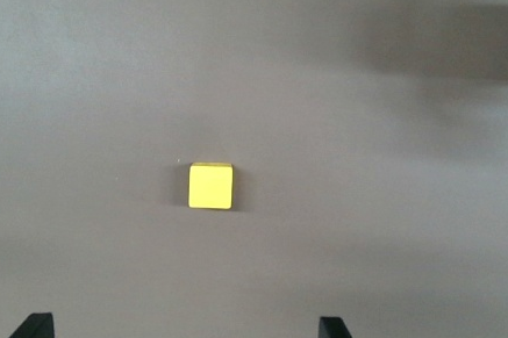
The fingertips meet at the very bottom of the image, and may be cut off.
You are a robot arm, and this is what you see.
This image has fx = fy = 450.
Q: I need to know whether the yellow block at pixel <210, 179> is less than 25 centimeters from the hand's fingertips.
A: no
